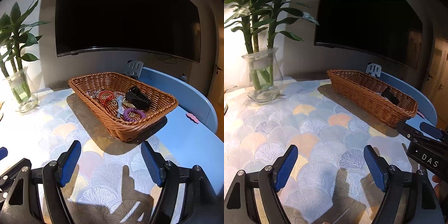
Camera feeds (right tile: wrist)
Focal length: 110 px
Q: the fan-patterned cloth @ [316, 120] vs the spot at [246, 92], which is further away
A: spot at [246, 92]
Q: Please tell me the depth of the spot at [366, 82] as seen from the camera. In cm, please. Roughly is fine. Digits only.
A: 42
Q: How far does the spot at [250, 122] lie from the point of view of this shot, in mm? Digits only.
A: 193
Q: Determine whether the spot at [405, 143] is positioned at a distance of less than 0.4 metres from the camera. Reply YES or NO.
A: YES.
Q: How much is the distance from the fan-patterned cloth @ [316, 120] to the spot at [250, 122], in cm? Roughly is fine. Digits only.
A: 17
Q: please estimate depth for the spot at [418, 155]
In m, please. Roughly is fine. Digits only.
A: 0.08
